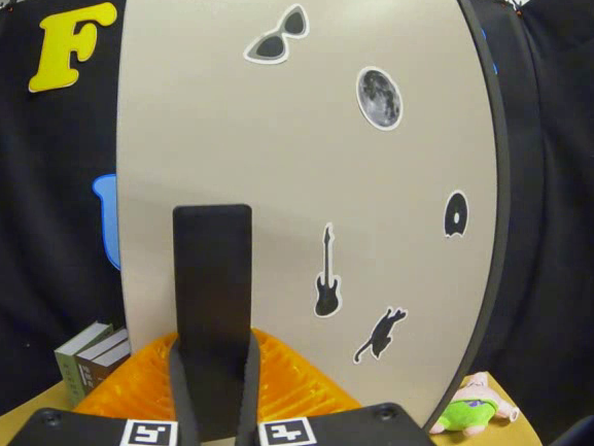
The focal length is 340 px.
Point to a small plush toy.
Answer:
(472,409)

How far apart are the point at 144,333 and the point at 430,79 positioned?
9.45 inches

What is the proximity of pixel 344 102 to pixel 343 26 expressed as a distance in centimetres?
5.9

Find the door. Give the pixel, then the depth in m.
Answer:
[273, 145], 0.162 m

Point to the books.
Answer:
(94, 356)

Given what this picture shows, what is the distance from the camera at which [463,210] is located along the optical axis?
20.7cm

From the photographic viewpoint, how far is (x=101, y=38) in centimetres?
62.6

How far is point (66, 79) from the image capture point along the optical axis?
24.36 inches

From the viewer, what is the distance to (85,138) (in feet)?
2.102

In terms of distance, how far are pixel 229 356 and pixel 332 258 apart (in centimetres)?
8.0

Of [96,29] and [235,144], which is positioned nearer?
[235,144]

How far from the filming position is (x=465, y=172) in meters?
0.204

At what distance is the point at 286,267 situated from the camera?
172 millimetres

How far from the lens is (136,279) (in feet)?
0.467

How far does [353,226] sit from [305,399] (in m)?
0.111

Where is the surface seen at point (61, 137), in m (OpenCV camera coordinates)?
(-0.572, -0.231, 0.630)

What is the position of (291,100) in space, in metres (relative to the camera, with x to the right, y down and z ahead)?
(0.000, -0.072, 0.163)

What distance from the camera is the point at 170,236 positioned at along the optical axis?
147mm

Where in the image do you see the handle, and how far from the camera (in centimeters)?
(212, 300), 13.1 centimeters

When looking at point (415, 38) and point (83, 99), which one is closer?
point (415, 38)
